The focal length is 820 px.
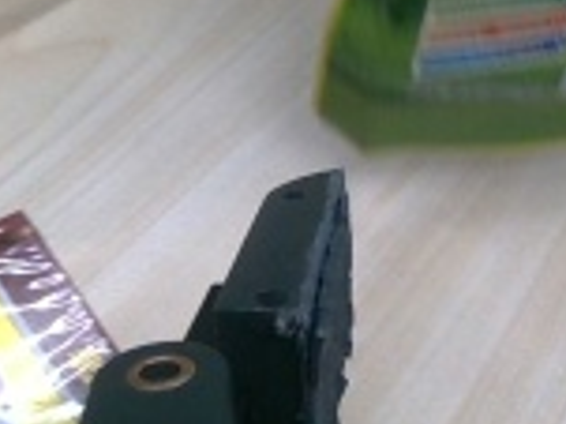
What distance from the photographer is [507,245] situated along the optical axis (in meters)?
0.21

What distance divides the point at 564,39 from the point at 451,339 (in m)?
0.08

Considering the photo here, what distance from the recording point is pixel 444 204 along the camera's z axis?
0.703 ft

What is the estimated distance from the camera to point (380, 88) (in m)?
0.19

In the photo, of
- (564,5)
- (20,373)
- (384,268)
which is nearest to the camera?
(20,373)

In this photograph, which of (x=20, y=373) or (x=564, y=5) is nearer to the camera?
(x=20, y=373)

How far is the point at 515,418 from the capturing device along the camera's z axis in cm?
18.2

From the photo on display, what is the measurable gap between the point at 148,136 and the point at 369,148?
0.06 m

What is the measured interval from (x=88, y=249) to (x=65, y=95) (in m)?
0.05

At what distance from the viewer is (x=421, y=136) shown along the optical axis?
0.673 ft

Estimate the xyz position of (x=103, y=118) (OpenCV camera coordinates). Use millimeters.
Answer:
(-44, -24, 214)

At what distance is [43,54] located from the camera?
0.22m

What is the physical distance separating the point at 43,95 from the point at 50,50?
16 millimetres

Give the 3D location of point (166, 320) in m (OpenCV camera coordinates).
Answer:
(-0.024, 0.024, 0.185)

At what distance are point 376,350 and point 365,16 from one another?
7.6 centimetres

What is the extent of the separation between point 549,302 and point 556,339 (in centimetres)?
1.0

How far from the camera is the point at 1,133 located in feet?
0.68

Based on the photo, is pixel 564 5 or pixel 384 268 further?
pixel 384 268

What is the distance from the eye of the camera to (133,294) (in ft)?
0.61

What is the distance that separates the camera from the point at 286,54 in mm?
237

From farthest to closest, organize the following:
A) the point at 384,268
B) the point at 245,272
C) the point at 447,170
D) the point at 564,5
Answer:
the point at 447,170 > the point at 384,268 > the point at 564,5 > the point at 245,272

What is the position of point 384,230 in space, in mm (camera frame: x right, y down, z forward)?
(26, 5, 207)

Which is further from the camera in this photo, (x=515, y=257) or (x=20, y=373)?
(x=515, y=257)
